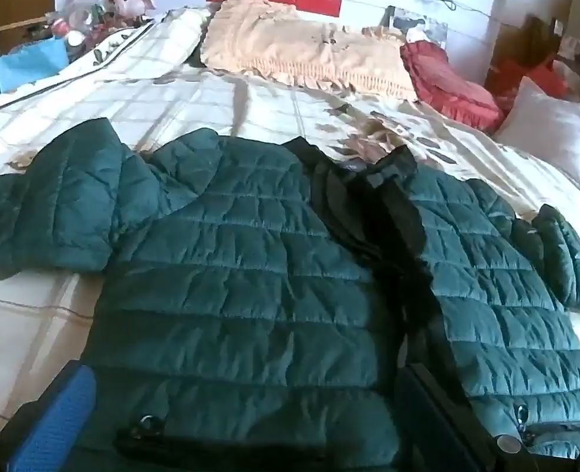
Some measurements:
* **camera-to-point at (112,348) distance:** 18.9 centimeters
* **lens-to-point at (164,4) distance:** 107.8 centimeters
* **sensor-to-point at (455,292) distance:** 28.4 centimeters
* **shallower of the point at (255,152) and the point at (516,83):** the point at (255,152)
